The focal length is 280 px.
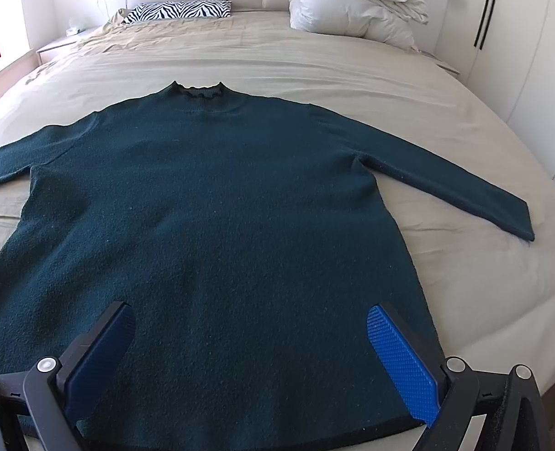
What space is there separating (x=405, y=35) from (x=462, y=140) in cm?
87.6

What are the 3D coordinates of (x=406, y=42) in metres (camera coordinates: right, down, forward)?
(0.645, -0.875, 1.055)

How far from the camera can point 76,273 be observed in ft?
0.782

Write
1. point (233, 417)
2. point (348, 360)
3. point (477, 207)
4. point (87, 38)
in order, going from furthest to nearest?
point (87, 38) > point (477, 207) > point (348, 360) > point (233, 417)

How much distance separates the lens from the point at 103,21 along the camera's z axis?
1.367 metres

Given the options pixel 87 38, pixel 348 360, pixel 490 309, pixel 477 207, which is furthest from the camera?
pixel 87 38

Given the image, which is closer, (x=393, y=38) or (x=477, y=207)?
(x=477, y=207)

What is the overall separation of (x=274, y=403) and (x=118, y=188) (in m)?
0.307

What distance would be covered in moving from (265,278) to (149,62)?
73.3 centimetres

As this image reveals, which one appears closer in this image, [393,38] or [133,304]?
[133,304]

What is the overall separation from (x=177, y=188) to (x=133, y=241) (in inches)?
3.60

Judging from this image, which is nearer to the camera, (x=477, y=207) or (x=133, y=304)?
(x=133, y=304)

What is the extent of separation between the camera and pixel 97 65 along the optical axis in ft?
2.119

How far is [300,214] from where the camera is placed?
0.329 metres

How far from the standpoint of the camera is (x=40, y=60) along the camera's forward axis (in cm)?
119.5

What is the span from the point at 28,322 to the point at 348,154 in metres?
0.468

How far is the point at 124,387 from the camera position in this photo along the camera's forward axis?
0.601 ft

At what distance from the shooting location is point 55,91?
20.44 inches

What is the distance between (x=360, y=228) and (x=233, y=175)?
0.173 metres

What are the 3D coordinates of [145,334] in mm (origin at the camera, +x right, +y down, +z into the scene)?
(-115, 98, 217)

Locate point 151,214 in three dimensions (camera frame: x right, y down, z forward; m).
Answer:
(-0.144, -0.012, 0.303)

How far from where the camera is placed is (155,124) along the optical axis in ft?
1.390

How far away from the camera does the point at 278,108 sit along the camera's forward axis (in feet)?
1.610
